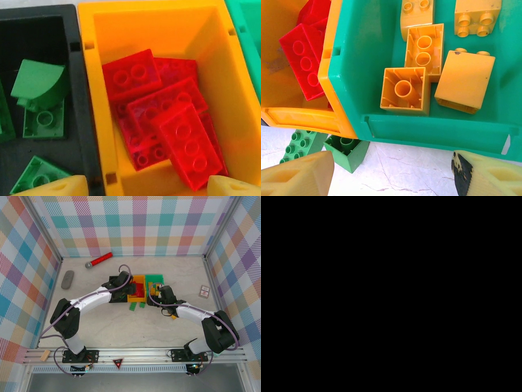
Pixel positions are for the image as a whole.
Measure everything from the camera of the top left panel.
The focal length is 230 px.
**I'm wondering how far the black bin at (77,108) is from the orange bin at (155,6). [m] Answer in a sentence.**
distance from the orange bin at (155,6) to the black bin at (77,108) is roughly 0.098 meters

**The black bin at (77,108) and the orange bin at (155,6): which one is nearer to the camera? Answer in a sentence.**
Between the black bin at (77,108) and the orange bin at (155,6), the one that comes first in depth is the black bin.

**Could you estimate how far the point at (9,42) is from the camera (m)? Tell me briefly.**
The point at (9,42) sits 0.180 meters from the camera.

